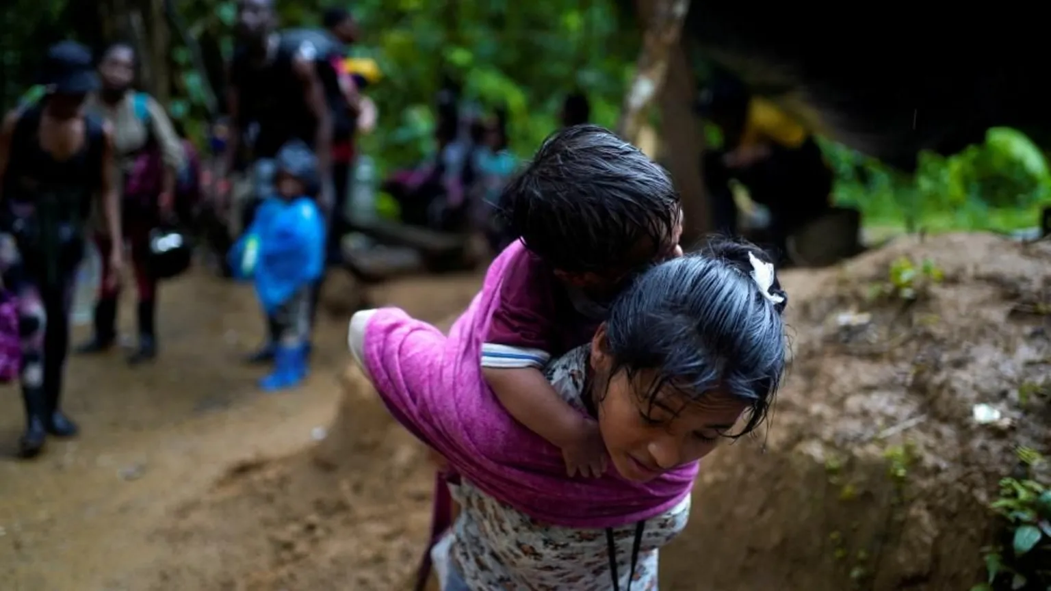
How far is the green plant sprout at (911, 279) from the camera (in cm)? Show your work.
Edge pixels: (869, 296), (943, 273)
True span ≈ 27.8 cm
Span in the image = sqrt((943 - 869)^2 + (296 - 273)^2) = 77 px
Focal length ≈ 850 px
Distance = focal length * true span / span in the image = 850 * 27.8 / 77 = 306.9 cm
